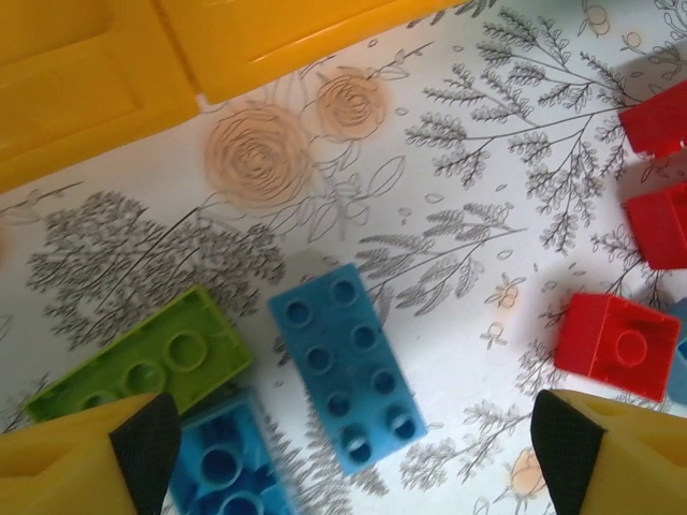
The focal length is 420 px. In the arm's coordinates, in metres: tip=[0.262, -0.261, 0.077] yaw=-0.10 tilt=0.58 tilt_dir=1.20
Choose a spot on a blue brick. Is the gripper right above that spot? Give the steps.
Blue brick: at (346, 365)
Where the gripper would land: (332, 378)
Offset right in the picture ≈ 0.005 m
Offset up in the picture ≈ 0.004 m
Picture right, in the arm's axes = (cos(yaw), sin(yaw)) = (cos(-0.10), sin(-0.10)) = (0.995, -0.100)
Picture up, in the arm's axes = (-sin(yaw), cos(yaw)) = (0.100, 0.995)
Move = offset right × picture right + offset up × picture up = 0.005 × (0.995, -0.100) + 0.004 × (0.100, 0.995) = (0.005, 0.003) m
Goal = tip + move = (0.262, -0.261) + (0.005, 0.003) = (0.267, -0.258) m
Length of the move = √(0.005² + 0.003²) = 0.006 m
Lined up (within 0.02 m)? 0.006 < 0.02, so yes
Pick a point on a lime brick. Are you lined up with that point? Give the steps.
Lime brick: at (140, 363)
Where the gripper would land: (332, 378)
Offset right in the picture ≈ -0.061 m
Offset up in the picture ≈ 0.007 m
Picture right, in the arm's axes = (cos(yaw), sin(yaw)) = (cos(-0.10), sin(-0.10)) = (0.995, -0.100)
Picture up, in the arm's axes = (-sin(yaw), cos(yaw)) = (0.100, 0.995)
Move = offset right × picture right + offset up × picture up = -0.061 × (0.995, -0.100) + 0.007 × (0.100, 0.995) = (-0.060, 0.013) m
Goal = tip + move = (0.262, -0.261) + (-0.060, 0.013) = (0.202, -0.248) m
Length of the move = √((-0.060)² + 0.013²) = 0.061 m
Lined up (within 0.02 m)? 0.061 ≥ 0.02, so no
